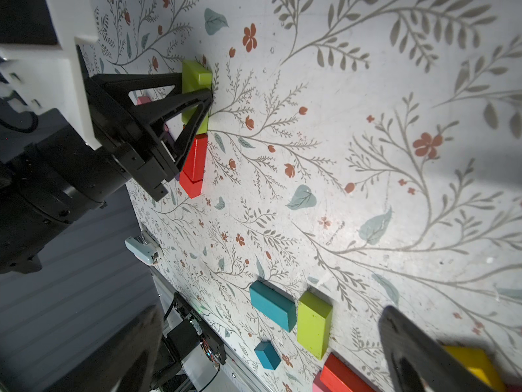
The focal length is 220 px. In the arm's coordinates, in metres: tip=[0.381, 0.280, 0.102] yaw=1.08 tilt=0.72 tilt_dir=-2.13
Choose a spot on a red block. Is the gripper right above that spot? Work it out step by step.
Red block: pixel (199, 156)
Where the gripper would land: (360, 225)
Error right in the picture ≈ -0.189 m
Error up in the picture ≈ 0.016 m
Picture right, in the arm's axes = (cos(yaw), sin(yaw)) = (cos(1.08), sin(1.08)) = (0.471, 0.882)
Picture up, in the arm's axes = (-sin(yaw), cos(yaw)) = (-0.882, 0.471)
Move = error right * picture right + error up * picture up = -0.189 * (0.471, 0.882) + 0.016 * (-0.882, 0.471) = (-0.103, -0.159) m
Target = tip + move = (0.381, 0.280) + (-0.103, -0.159) = (0.278, 0.121) m
Length of the move = sqrt((-0.103)^2 + (-0.159)^2) = 0.189 m
Lined up (within 0.02 m)? 0.189 >= 0.02, so no
